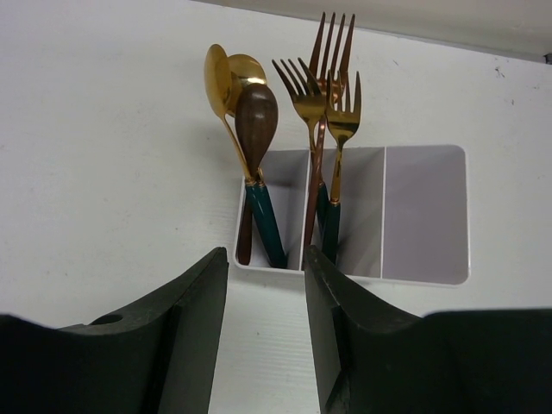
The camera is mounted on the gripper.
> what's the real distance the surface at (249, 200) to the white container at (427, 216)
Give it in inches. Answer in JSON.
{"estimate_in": 5.3}
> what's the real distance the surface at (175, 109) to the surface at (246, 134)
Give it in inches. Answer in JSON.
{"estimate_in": 5.3}
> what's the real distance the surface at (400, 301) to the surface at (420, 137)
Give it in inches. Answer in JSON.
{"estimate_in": 7.1}
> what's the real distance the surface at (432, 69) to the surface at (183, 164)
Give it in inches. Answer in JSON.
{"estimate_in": 12.1}
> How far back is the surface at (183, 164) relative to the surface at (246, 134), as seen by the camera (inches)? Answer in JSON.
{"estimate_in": 3.4}
